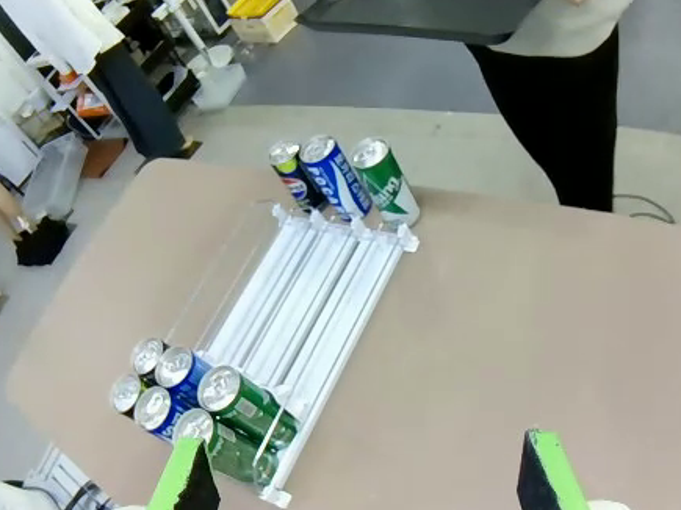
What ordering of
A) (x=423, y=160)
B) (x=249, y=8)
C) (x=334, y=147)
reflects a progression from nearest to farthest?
(x=334, y=147), (x=423, y=160), (x=249, y=8)

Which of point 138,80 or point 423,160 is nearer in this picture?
point 423,160

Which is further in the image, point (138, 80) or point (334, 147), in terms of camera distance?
point (138, 80)

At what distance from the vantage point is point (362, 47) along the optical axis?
280.2 centimetres

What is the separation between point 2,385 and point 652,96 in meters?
3.236

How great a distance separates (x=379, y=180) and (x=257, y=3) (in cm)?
304.1

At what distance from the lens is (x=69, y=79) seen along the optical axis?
3.169 meters

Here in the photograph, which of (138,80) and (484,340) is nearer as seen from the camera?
(484,340)

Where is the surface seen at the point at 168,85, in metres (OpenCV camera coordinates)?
(-1.076, -1.050, 3.331)

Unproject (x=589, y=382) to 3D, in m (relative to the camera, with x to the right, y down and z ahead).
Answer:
(0.258, 0.133, 0.545)

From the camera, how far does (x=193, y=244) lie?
95.6cm

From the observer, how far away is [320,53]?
9.635 ft

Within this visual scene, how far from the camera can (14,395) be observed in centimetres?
95.8

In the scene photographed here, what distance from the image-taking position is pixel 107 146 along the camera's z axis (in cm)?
338.1

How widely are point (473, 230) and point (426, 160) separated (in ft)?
4.704

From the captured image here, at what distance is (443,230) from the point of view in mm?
742

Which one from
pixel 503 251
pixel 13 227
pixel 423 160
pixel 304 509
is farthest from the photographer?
pixel 13 227

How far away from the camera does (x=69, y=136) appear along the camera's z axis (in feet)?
11.147

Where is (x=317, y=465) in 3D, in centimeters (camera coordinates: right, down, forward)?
(-2.9, 24.1, 62.4)

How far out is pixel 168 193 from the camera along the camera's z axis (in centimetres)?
109.1

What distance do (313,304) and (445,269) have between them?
181 mm

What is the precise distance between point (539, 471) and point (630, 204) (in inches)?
69.34

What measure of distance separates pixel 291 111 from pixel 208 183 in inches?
69.42
